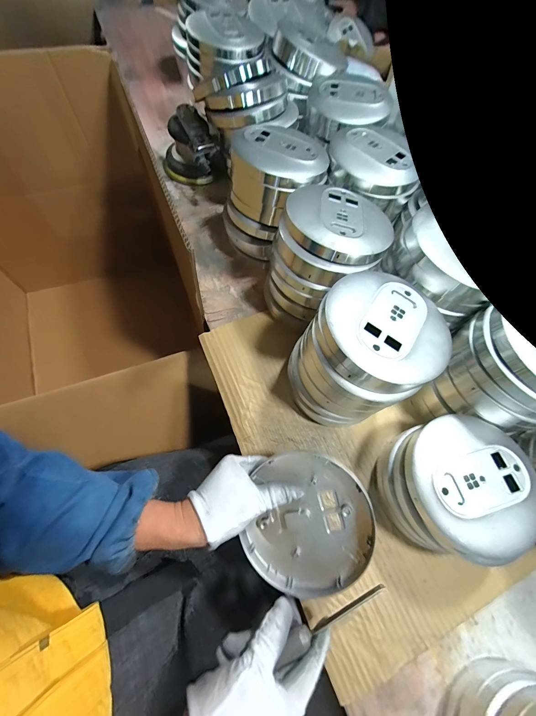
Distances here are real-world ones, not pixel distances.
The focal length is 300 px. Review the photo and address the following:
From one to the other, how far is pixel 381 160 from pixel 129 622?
0.61 m

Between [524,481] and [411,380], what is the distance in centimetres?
16.6

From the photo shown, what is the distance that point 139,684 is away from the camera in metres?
0.27

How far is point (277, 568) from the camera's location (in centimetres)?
31.1

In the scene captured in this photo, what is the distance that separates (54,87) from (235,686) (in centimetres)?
86.4

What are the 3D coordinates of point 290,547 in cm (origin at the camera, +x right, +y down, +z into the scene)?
(2.3, 20.0, 31.2)

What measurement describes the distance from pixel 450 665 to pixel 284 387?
34.7 centimetres

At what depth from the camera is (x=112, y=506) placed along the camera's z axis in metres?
0.28

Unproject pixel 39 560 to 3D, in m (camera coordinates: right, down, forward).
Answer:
(-0.201, 0.178, 0.260)

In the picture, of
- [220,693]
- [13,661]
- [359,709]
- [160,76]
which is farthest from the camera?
[160,76]

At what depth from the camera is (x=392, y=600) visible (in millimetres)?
330

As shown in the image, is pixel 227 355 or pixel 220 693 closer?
pixel 220 693

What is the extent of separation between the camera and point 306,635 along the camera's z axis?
0.27m

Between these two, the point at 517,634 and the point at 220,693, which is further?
the point at 517,634

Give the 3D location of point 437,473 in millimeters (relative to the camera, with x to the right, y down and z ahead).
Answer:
(172, 117, 300)

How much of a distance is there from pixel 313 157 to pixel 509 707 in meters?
0.62

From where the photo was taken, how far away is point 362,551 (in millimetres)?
293

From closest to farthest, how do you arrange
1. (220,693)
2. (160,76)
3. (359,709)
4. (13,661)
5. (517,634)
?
(13,661) → (220,693) → (359,709) → (517,634) → (160,76)

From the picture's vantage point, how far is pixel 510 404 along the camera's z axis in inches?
12.60

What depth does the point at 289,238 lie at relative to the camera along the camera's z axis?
1.146ft

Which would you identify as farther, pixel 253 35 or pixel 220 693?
pixel 253 35

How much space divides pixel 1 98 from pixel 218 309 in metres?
0.53

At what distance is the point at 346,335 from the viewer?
283mm
